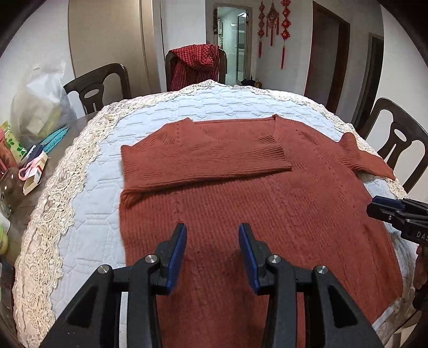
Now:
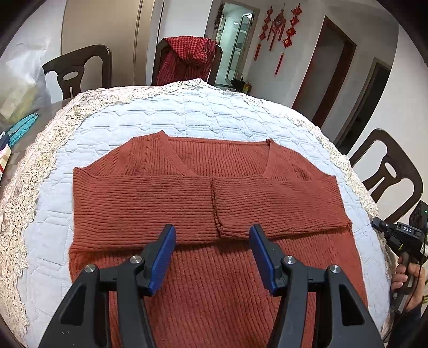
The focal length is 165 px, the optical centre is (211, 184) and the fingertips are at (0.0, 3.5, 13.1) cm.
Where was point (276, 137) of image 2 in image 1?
[282, 114]
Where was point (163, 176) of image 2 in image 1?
[193, 142]
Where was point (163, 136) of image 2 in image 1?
[189, 121]
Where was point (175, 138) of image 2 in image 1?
[199, 122]
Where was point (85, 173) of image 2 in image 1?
[132, 148]
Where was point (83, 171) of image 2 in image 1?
[130, 147]
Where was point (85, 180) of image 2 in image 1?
[132, 152]
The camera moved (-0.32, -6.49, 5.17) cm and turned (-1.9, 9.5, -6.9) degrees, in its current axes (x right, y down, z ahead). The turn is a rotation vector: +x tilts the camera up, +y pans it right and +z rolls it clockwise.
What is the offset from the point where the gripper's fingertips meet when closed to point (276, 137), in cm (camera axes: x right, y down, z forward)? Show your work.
Match in image 1: (282, 114)
Lens distortion: too large to triangulate
Depth ≈ 31.5 cm
Right of the camera ≈ 13.5 cm
Down from the camera ≈ -9.8 cm
Offset = (right, down, depth) - fingertips = (13.5, -9.8, 31.5) - (0.0, 3.5, 13.1) = (13.5, -13.3, 18.4) cm
Between the fingers? no
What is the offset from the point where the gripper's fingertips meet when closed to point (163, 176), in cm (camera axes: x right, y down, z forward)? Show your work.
Match in image 1: (193, 142)
Lens distortion: small
With the camera's turn undone = (193, 142) rotated by (1.9, -9.5, 6.9) degrees = (170, 131)
Disparity in y = 131 - 176 = -45 px
Pixels from centre = 131 - 184 = -53 px
Depth = (focal length · move down - pixels from centre · move ahead) / disparity = (165 · (-6.49) - (-53) · 5.17) / (-45) = (-1070.85 - (-274.01)) / (-45) = -796.84 / (-45) = 17.7 cm
Right of the camera ≈ -5.3 cm
Down from the camera ≈ -0.9 cm
Offset = (right, down, depth) - fingertips = (-5.3, -0.9, 17.7) - (0.0, 3.5, 13.1) = (-5.3, -4.4, 4.6) cm
Between the fingers? no
